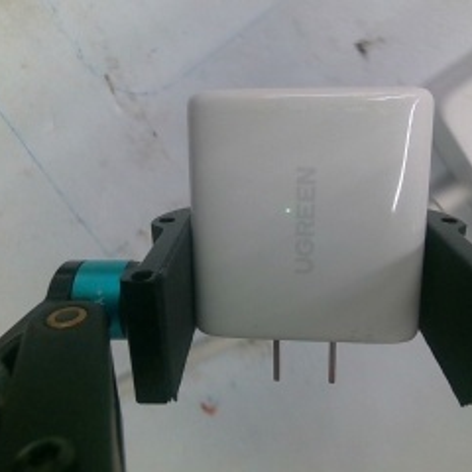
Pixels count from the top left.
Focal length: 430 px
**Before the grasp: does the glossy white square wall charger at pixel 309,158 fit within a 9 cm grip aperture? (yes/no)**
yes

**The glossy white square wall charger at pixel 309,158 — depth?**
8.6 cm

